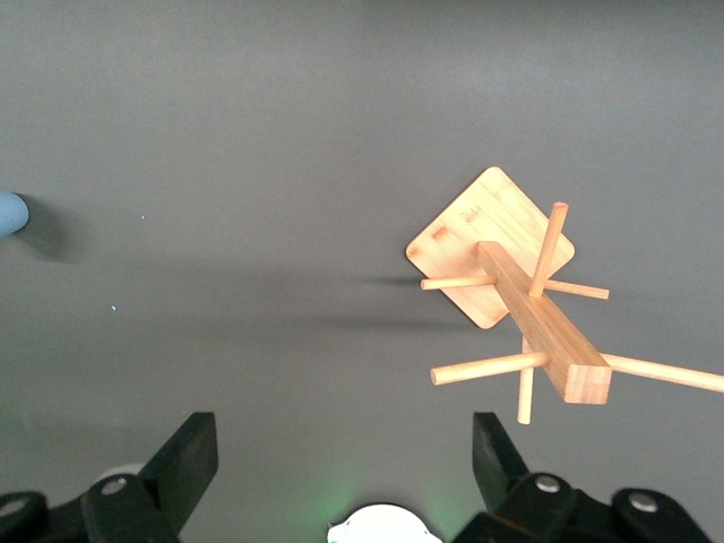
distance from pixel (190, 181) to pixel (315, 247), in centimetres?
Best guess: 19.0 centimetres.
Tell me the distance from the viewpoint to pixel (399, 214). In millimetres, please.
Its depth is about 575 millimetres.
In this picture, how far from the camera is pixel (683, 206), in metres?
Estimated at 0.541 metres.
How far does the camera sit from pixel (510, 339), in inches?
It's 23.9 inches away.
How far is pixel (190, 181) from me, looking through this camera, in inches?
Somewhere near 23.2 inches.
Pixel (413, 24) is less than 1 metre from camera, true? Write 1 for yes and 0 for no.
1
